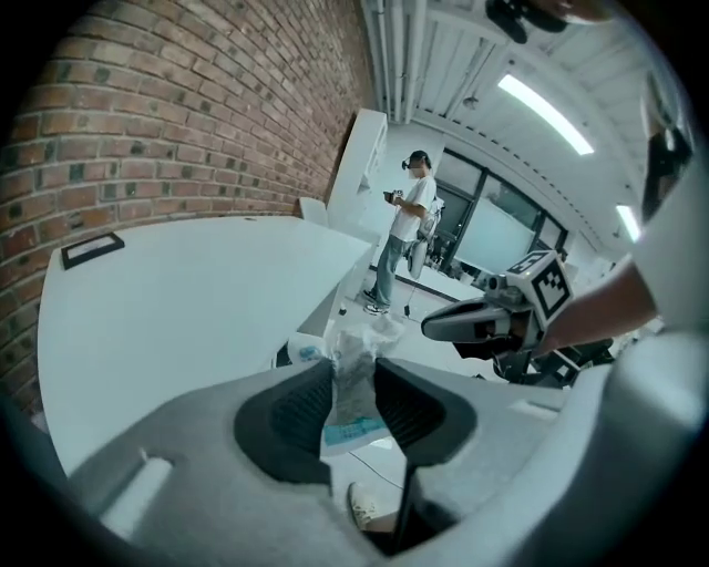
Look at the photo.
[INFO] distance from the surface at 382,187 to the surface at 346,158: 4.3 feet.
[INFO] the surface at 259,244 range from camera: 1.5 feet.
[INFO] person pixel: 404,237
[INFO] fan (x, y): Can't see any fan.
